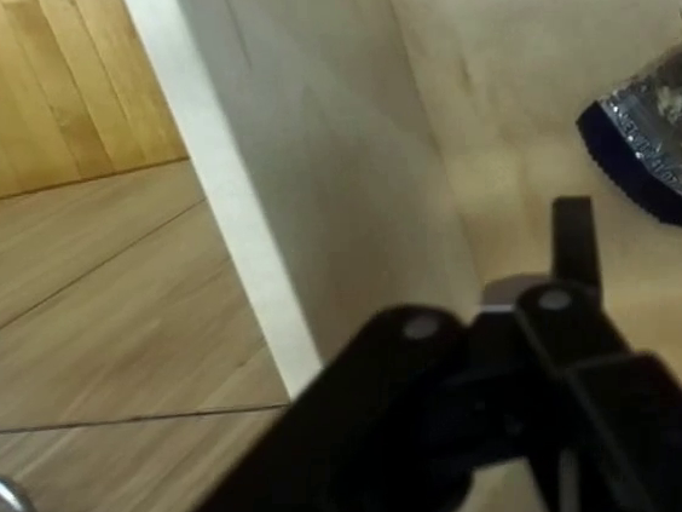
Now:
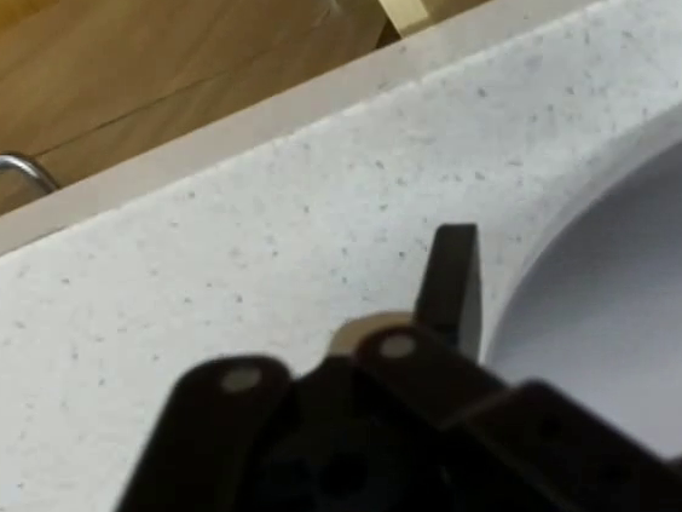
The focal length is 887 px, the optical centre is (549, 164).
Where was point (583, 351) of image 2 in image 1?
out of view
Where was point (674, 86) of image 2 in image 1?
out of view
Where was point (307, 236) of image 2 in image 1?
out of view
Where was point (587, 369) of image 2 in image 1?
out of view
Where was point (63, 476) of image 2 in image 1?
out of view
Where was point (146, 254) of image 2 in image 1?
out of view
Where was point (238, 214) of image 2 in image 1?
out of view
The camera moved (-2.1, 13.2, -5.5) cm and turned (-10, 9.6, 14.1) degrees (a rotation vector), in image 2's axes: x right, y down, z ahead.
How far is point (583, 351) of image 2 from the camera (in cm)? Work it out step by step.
In image 1: out of view, so can't triangulate
Depth by eye ≈ 27.2 cm
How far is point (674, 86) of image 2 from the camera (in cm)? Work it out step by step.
In image 1: out of view, so can't triangulate
Depth by eye ≈ 23.4 cm
